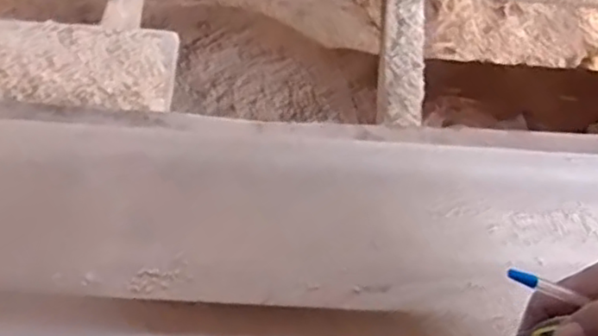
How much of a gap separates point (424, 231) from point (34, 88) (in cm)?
39.8

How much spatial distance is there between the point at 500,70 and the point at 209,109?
0.444 meters

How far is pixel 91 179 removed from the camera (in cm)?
53.0

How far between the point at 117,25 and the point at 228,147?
0.805 feet

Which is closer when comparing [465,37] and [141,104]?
[141,104]

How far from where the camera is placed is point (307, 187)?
0.530 metres

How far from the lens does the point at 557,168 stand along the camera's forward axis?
524 millimetres

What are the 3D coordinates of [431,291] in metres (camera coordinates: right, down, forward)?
(0.100, 0.092, 0.514)

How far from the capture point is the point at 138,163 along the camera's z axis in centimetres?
53.7

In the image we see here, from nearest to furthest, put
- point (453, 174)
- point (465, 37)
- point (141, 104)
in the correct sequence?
point (453, 174) < point (141, 104) < point (465, 37)

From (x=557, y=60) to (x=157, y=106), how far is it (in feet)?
3.798

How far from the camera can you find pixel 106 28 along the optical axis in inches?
26.69

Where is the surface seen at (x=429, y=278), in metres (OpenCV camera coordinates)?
(0.099, 0.083, 0.514)

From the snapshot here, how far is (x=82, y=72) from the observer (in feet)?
2.156

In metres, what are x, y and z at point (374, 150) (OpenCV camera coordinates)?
(0.060, -0.014, 0.529)

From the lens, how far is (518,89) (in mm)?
999

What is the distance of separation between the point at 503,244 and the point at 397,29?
0.287 metres

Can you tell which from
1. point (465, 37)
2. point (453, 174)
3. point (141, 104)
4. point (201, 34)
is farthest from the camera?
point (465, 37)

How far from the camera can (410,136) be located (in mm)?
626

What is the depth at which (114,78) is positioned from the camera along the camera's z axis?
2.150 ft

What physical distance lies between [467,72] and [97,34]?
1.803ft

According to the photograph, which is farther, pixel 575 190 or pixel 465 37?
pixel 465 37
